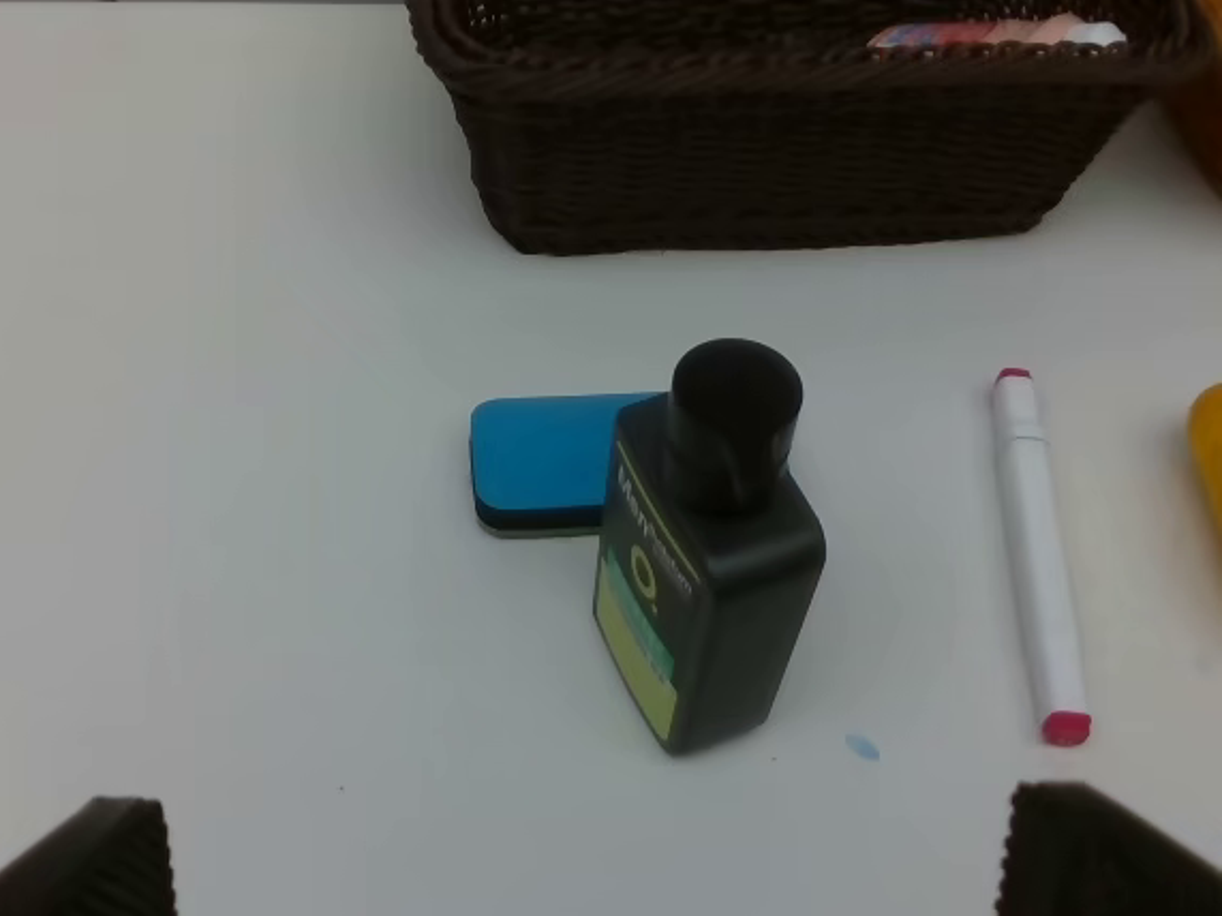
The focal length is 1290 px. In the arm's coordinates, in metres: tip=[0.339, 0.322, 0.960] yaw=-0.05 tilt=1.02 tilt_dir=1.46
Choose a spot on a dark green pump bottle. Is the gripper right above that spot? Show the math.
Dark green pump bottle: at (707, 572)
Going straight down, the gripper lands: below the picture
Error right in the picture ~ 0.052 m
Error up in the picture ~ 0.127 m
Picture right, in the arm's axes = (cos(yaw), sin(yaw)) = (cos(-0.05), sin(-0.05)) = (0.999, -0.050)
Picture up, in the arm's axes = (-sin(yaw), cos(yaw)) = (0.050, 0.999)
Move = error right * picture right + error up * picture up = 0.052 * (0.999, -0.050) + 0.127 * (0.050, 0.999) = (0.058, 0.124) m
New position = tip + move = (0.339, 0.322) + (0.058, 0.124) = (0.397, 0.446) m
Length of the move = sqrt(0.058**2 + 0.124**2) = 0.137 m
Lined up (within 0.02 m)? 0.137 >= 0.02, so no
